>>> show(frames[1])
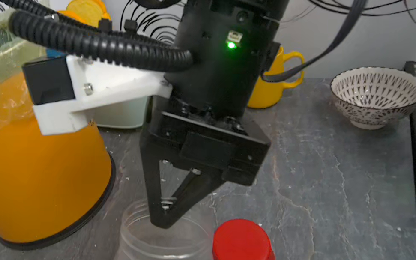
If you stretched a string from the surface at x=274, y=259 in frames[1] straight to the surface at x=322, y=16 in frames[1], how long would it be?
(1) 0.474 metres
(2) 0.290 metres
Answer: (1) 0.474 metres
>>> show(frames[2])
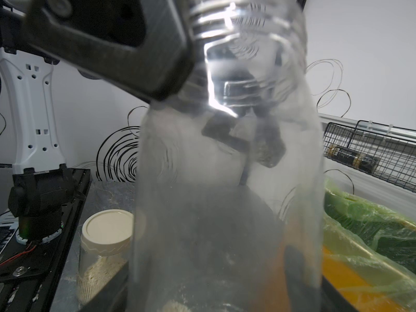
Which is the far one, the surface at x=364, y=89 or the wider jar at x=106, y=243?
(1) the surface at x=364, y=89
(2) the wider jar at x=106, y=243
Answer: (1) the surface at x=364, y=89
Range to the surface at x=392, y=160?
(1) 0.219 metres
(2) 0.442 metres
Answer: (2) 0.442 metres
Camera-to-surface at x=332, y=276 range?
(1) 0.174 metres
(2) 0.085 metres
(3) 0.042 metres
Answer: (1) 0.174 metres
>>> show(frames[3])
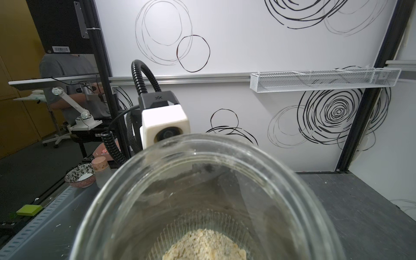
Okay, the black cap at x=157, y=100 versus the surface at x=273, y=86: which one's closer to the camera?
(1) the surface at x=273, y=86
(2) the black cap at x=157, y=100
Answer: (2) the black cap at x=157, y=100
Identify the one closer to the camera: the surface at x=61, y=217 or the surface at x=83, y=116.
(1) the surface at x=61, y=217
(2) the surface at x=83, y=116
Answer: (1) the surface at x=61, y=217
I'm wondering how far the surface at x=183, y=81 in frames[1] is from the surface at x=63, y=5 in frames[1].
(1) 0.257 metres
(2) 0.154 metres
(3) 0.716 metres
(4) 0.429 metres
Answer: (3) 0.716 metres
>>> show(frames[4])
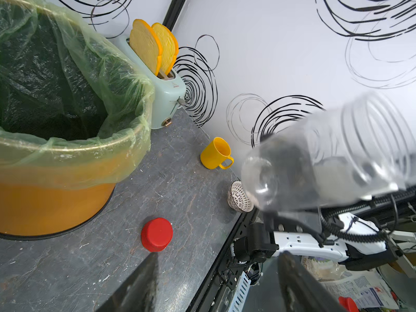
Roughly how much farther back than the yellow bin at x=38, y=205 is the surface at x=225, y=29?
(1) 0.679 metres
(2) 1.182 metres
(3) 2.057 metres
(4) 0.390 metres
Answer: (4) 0.390 metres
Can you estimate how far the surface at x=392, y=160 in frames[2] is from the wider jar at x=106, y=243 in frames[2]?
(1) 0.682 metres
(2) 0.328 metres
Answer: (1) 0.682 metres
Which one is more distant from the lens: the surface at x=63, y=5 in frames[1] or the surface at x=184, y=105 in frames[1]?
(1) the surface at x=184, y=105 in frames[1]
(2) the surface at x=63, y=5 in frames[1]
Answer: (2) the surface at x=63, y=5 in frames[1]
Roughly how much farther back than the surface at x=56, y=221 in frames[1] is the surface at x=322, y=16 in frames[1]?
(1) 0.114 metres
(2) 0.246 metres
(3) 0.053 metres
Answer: (2) 0.246 metres
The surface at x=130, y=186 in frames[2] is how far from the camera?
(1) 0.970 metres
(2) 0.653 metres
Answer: (2) 0.653 metres
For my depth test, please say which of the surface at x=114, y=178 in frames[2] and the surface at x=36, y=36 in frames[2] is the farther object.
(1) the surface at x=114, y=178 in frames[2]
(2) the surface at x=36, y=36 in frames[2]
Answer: (1) the surface at x=114, y=178 in frames[2]
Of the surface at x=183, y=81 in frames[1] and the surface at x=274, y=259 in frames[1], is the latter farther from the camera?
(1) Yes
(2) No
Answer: (1) Yes
